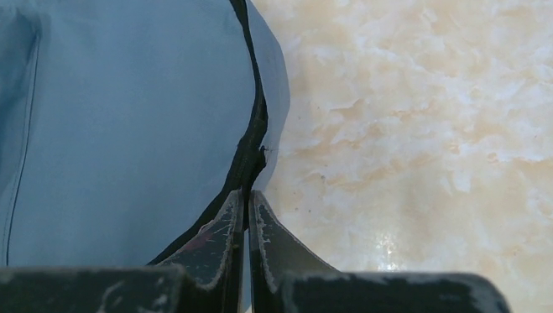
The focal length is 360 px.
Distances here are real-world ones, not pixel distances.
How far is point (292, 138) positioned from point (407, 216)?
0.350 ft

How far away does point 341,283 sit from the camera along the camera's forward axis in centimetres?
3.4

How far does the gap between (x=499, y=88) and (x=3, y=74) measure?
0.386 meters

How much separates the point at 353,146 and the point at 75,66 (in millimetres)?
226

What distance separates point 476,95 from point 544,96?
5.1 cm

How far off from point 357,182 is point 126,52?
0.204 metres

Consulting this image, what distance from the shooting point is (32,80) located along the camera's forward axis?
268mm

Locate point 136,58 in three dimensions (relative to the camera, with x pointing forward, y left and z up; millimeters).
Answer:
(263, 105, 73)

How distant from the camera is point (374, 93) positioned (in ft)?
0.994

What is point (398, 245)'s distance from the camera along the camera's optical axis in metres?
0.278

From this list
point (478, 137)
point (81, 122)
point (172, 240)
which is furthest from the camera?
point (478, 137)

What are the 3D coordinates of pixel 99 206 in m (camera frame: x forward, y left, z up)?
(0.241, 0.121, -0.034)

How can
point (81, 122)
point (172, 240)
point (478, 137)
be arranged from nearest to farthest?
1. point (172, 240)
2. point (81, 122)
3. point (478, 137)

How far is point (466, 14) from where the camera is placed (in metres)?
0.311

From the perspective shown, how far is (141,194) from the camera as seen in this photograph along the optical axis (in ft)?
0.790

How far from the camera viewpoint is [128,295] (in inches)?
1.24

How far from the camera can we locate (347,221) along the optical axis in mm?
284

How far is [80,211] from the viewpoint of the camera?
240 millimetres

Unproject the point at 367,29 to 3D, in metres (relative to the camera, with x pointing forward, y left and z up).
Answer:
(0.315, -0.078, 0.110)

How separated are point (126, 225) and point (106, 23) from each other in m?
0.158

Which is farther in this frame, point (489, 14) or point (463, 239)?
point (489, 14)

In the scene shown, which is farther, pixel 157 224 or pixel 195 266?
pixel 157 224
